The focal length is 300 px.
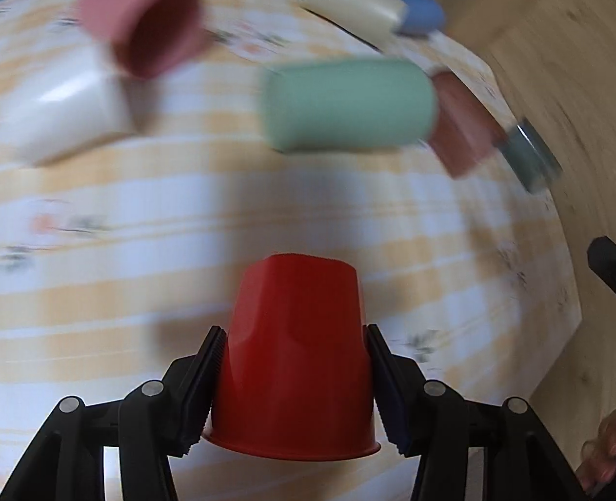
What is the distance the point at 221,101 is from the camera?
0.602ft

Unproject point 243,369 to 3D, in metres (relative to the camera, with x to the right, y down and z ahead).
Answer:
(-0.019, 0.036, 0.085)

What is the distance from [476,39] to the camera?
0.430 metres

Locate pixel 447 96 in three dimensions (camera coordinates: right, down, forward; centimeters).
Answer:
(12.4, -13.5, 21.8)

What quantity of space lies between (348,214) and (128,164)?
142 mm

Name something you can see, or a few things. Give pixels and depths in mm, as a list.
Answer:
- checked tablecloth (99,270): 126 mm
- red cup (294,358): 83 mm

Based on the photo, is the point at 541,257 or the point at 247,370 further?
the point at 541,257

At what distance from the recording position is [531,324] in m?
0.267

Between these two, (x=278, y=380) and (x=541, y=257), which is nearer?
(x=278, y=380)

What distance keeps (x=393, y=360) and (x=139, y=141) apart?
17.6 cm

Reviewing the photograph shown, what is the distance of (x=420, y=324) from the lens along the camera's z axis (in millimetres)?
196

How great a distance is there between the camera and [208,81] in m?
0.185

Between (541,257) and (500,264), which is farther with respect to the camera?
(541,257)

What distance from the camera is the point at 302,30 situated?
0.249 metres

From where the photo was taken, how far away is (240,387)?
8.2 cm

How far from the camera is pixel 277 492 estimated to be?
127 mm

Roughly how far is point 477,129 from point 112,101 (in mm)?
264

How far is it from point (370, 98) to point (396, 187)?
0.083 metres
